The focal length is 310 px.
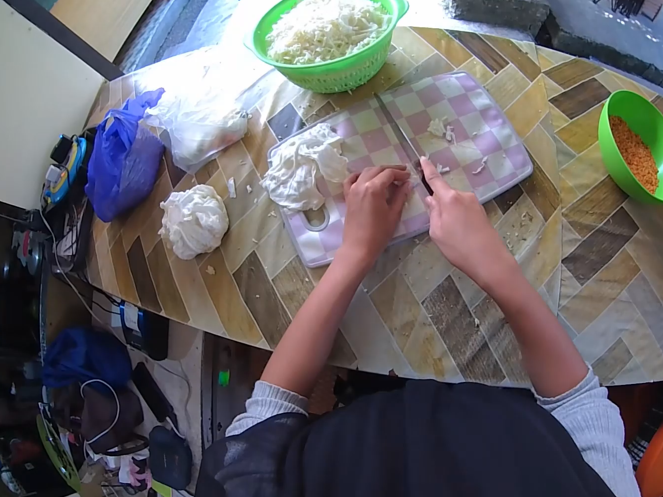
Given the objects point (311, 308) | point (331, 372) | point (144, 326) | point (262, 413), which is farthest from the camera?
point (144, 326)

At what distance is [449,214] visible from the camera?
11.41 inches

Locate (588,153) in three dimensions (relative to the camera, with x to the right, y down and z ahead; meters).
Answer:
(0.413, -0.157, 0.345)

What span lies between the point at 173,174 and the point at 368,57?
40.9 cm

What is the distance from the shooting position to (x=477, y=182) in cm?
37.0

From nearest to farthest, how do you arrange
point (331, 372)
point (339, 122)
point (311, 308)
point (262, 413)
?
point (262, 413) < point (311, 308) < point (331, 372) < point (339, 122)

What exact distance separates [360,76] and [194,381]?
73.5 centimetres

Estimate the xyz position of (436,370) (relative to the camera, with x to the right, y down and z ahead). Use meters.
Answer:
(0.134, 0.159, 0.356)

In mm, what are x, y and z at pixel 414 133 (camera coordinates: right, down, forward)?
(119, -168, 410)

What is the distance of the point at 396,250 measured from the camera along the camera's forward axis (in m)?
0.398

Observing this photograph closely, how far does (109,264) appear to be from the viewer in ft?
1.743

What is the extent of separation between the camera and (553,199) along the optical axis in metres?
0.352

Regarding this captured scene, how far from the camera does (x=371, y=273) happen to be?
0.399m

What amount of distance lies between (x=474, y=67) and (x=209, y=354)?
0.830 meters

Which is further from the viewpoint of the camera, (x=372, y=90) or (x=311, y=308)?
(x=372, y=90)

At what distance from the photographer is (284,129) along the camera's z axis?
1.553 ft

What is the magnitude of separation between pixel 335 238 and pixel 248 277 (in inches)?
5.68

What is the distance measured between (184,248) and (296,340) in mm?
228

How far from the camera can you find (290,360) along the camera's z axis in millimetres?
323

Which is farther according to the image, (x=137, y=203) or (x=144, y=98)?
(x=137, y=203)

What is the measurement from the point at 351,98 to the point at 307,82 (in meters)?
0.087

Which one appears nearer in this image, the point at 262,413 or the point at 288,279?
the point at 262,413

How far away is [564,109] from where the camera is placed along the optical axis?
365 millimetres
